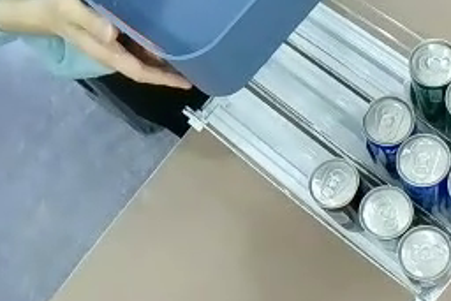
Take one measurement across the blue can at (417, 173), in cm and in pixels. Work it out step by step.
Real size ≈ 4.6 cm
Edge pixels: (399, 173), (448, 173)
Size in pixels = 448 - 399 = 49 px
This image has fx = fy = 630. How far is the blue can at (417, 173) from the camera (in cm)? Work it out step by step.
Distance = focal length · real size / size in pixels = 630 · 4.6 / 49 = 59.1 cm
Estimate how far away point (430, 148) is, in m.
0.579
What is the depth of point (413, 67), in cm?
61.3
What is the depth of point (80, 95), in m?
1.973
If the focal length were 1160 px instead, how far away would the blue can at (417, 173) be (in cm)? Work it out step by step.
Distance = focal length · real size / size in pixels = 1160 · 4.6 / 49 = 108.9 cm
